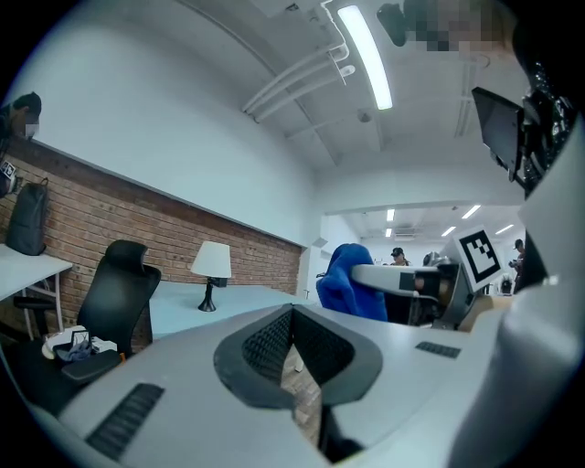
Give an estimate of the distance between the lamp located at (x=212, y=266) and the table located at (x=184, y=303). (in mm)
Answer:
327mm
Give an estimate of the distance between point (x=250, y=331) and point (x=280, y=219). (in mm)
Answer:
1862mm
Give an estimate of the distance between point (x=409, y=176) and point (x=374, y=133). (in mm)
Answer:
937mm
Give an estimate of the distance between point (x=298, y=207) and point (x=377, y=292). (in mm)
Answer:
2220mm
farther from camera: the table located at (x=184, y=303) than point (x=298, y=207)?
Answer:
no
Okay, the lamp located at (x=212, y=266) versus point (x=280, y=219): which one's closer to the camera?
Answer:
the lamp located at (x=212, y=266)
